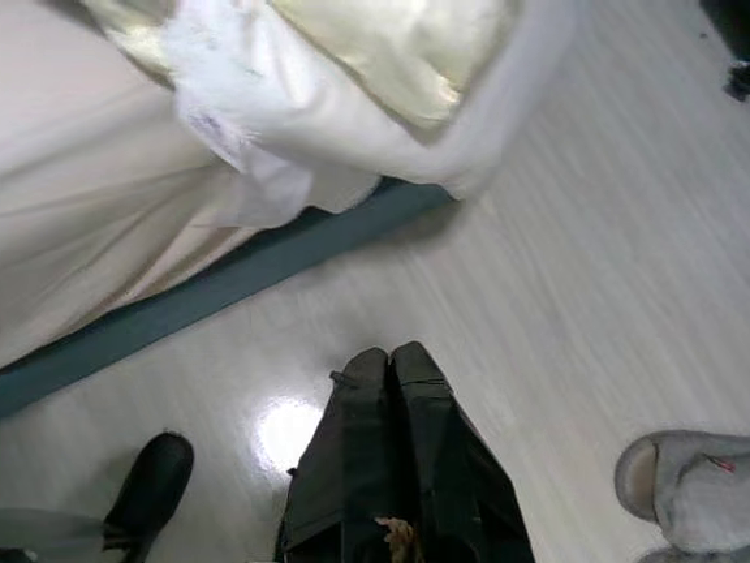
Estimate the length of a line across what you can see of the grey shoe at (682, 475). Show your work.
True size ≈ 13.5 cm
Edge pixels: (682, 432), (682, 549)
Size in pixels = 549 − 432 = 117 px
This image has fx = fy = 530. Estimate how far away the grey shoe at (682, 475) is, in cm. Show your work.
Distance from the camera = focal length × true size / size in pixels = 530 × 13.5 / 117 = 61.2 cm
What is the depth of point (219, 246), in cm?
41.3
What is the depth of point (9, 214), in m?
0.284
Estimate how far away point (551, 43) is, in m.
0.329
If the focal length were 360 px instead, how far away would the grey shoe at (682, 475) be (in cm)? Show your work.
Distance from the camera = focal length × true size / size in pixels = 360 × 13.5 / 117 = 41.5 cm
